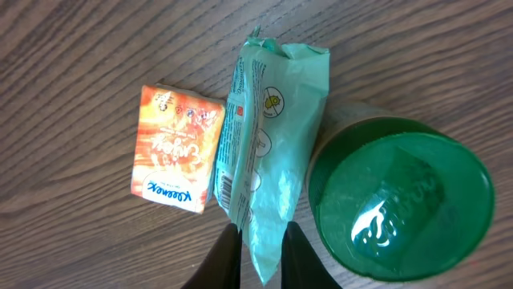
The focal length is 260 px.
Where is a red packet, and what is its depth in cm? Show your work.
Location: (180, 116)
Opposite edges: (137, 140), (214, 156)
Span in the image = sqrt((214 - 137)^2 + (156 - 140)^2) = 79 px
Real span ≈ 5.0 cm
Distance from the camera = focal length * real span / span in the image = 260 * 5.0 / 79 = 16.5 cm
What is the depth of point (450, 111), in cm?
16.7
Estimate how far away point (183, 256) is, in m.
0.217
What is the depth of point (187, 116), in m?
0.156
